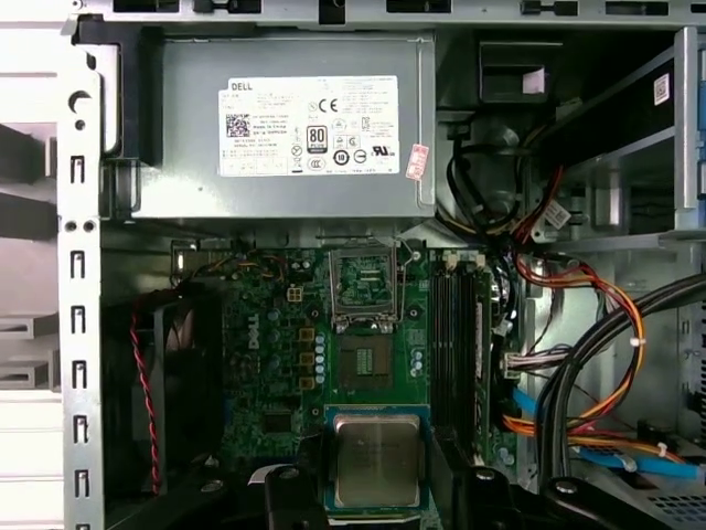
| width of the white label in scene | 42 millimetres. |
| Euclidean the black fan at (x=166, y=377)–the white label at (x=298, y=133) | 121 millimetres. |
| the white label length | 77 millimetres. |
| sensor-to-green motherboard distance | 331 millimetres. |
